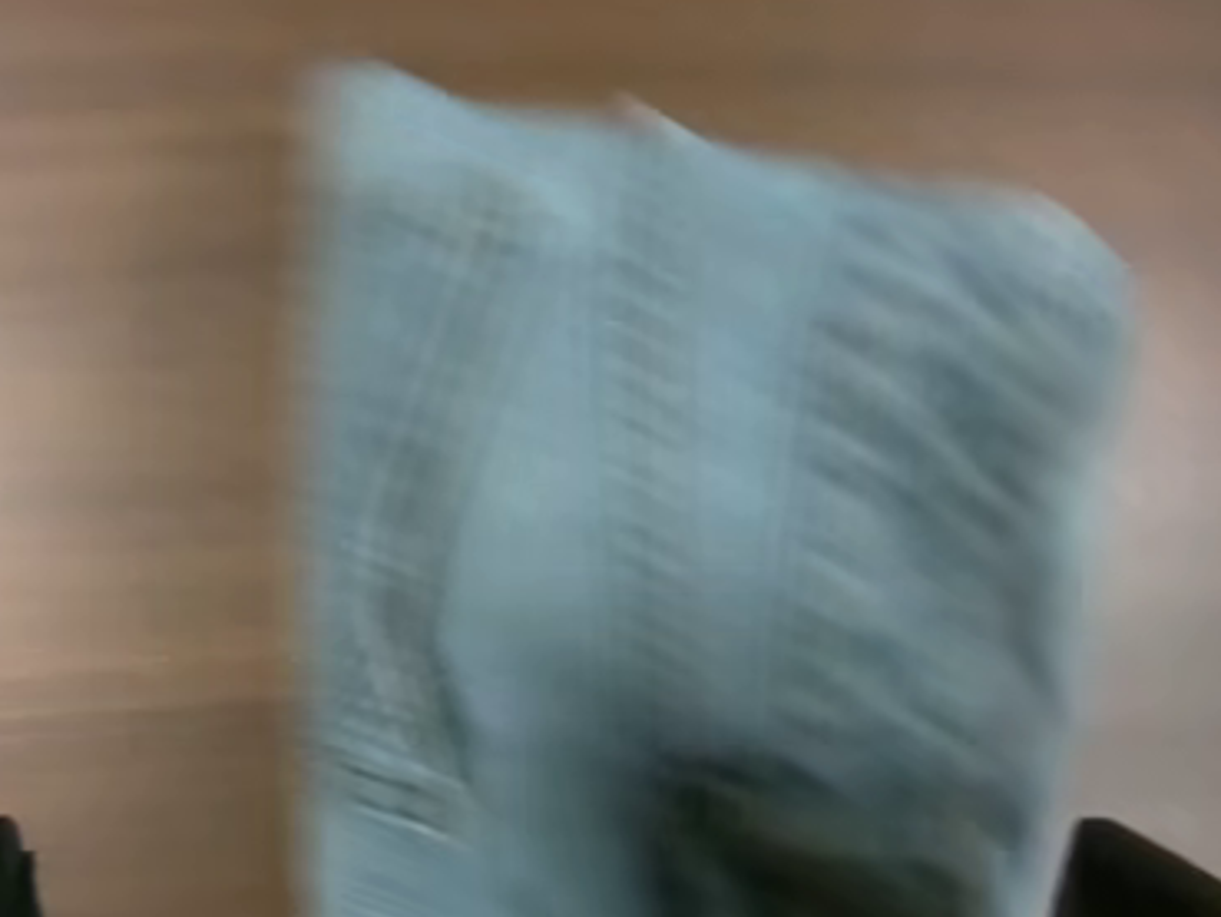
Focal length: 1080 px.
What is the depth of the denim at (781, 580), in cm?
31.1
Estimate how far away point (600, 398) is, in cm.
29.1
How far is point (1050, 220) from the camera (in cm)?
30.9
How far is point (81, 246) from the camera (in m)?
0.268
